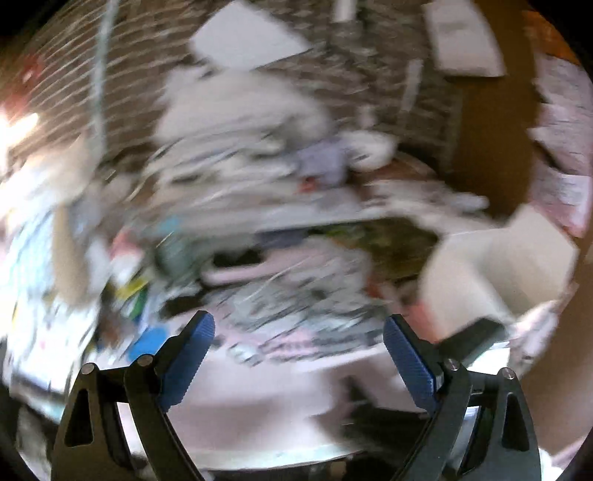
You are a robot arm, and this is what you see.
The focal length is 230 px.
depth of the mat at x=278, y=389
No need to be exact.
21 cm.

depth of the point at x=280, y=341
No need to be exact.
26 cm.

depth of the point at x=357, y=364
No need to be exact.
24 cm.

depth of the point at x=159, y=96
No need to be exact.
36 cm.

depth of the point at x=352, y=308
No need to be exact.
31 cm.

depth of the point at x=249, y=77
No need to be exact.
38 cm.

